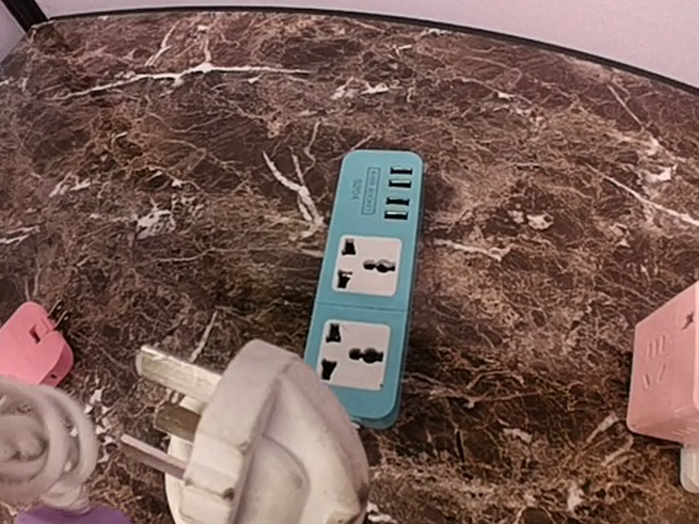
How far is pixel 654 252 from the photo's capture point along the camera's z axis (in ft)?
0.91

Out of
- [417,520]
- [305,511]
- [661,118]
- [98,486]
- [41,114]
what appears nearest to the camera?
[305,511]

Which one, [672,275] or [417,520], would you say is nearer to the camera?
[417,520]

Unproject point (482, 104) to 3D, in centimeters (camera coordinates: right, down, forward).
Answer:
(9.8, -11.6, 34.7)

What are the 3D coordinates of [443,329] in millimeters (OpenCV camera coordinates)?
(53, 37, 274)

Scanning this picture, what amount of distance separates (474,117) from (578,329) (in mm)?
166

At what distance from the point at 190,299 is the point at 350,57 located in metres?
0.23

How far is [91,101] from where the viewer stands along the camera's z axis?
422 mm

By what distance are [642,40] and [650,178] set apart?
14.2cm

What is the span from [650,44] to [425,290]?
29.8cm

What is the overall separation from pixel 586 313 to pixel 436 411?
10.4 centimetres

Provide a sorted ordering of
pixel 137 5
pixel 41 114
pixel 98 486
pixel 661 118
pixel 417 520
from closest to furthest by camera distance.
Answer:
1. pixel 417 520
2. pixel 98 486
3. pixel 661 118
4. pixel 41 114
5. pixel 137 5

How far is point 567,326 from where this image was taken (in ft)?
0.87

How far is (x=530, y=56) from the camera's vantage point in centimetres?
36.6

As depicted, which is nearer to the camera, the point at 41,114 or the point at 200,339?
the point at 200,339

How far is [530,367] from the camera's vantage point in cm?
25.8

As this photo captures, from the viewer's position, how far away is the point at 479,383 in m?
0.26

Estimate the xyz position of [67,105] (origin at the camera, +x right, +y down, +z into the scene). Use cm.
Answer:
(-27.7, -16.1, 42.7)

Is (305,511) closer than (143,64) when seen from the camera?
Yes

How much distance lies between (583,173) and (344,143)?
16.6cm

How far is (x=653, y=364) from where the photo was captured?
0.670 feet

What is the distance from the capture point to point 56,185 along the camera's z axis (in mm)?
376

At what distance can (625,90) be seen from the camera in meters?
0.34
